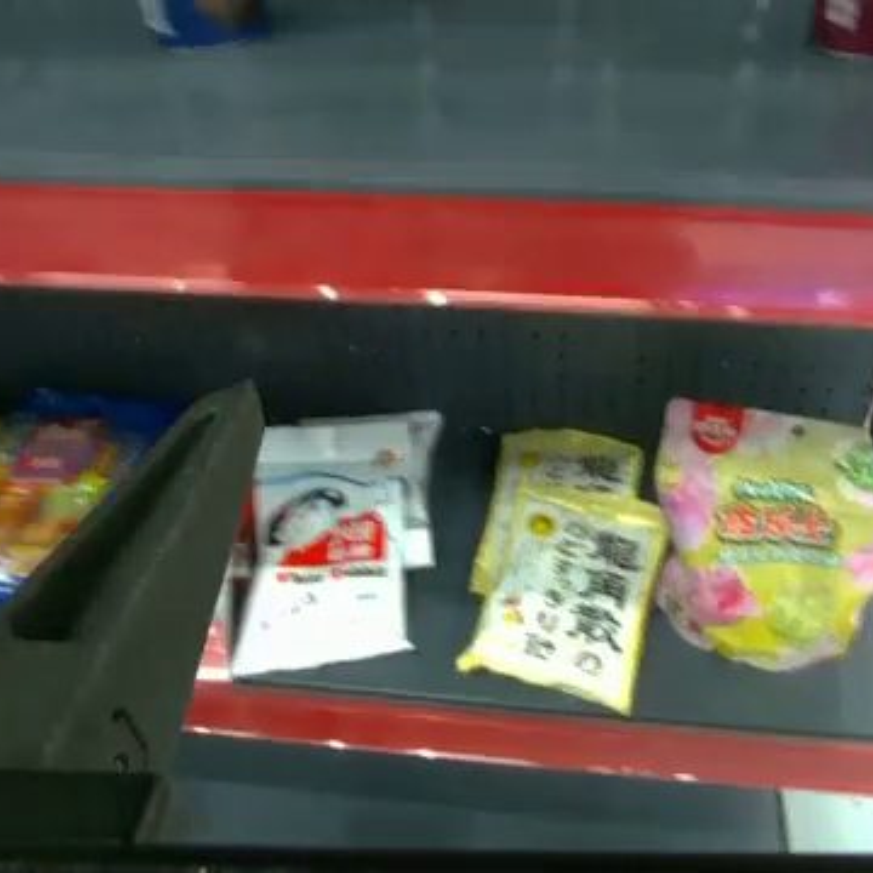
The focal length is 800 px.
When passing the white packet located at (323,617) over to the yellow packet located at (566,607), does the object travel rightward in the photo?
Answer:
Yes
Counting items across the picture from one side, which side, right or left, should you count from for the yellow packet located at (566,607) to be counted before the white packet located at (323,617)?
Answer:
Right
